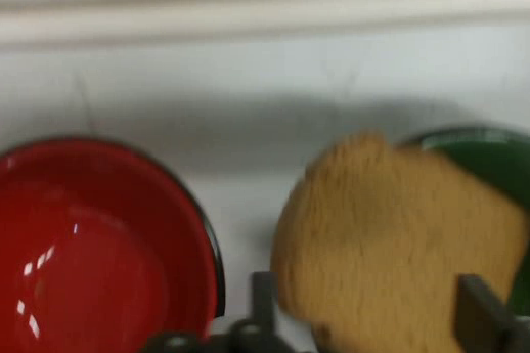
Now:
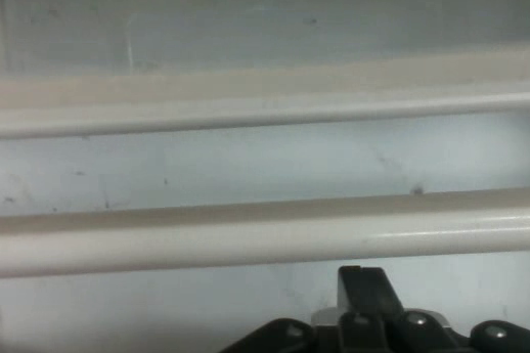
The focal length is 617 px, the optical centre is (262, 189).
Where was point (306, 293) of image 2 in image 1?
[336, 66]
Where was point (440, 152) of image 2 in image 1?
out of view
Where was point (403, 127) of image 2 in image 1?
out of view
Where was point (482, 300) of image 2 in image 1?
[485, 70]
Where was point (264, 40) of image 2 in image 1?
out of view
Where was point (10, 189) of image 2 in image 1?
out of view
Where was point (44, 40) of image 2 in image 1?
out of view
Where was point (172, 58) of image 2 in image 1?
out of view
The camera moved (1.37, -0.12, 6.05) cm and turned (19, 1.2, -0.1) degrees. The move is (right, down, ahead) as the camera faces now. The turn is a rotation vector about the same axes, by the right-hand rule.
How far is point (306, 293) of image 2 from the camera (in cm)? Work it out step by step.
In image 1: (336, 66)
Lens distortion: small
Corrected for the turn = (336, 66) rotated by (-19, -1.2, 0.1) degrees = (322, 273)
Shift in y = 273 − 293 = -20 px
Pixels from centre = 273 − 189 = 84 px
Depth = (focal length × move down − pixels from centre × move ahead) / shift = (617 × (-0.12) − 84 × 6.05) / (-20) = (-74.04 − 508.2) / (-20) = -582.24 / (-20) = 29.1 cm
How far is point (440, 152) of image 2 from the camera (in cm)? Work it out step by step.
In image 1: out of view, so can't triangulate
Estimated depth ≈ 32.2 cm
